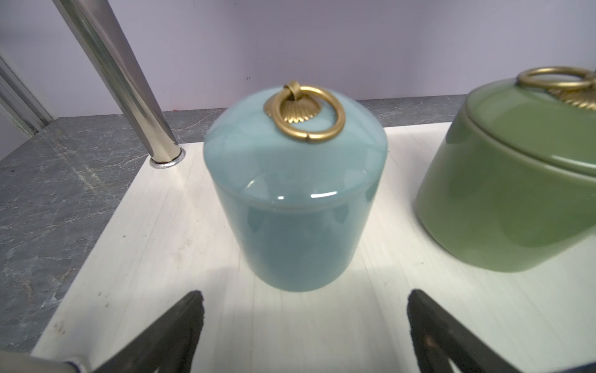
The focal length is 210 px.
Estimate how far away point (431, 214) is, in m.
0.13
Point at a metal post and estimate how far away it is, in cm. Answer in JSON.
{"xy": [90, 17], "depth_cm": 12.2}
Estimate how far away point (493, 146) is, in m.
0.09
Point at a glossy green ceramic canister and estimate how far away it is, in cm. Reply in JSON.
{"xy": [506, 200], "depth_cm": 9.4}
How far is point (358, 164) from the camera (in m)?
0.07
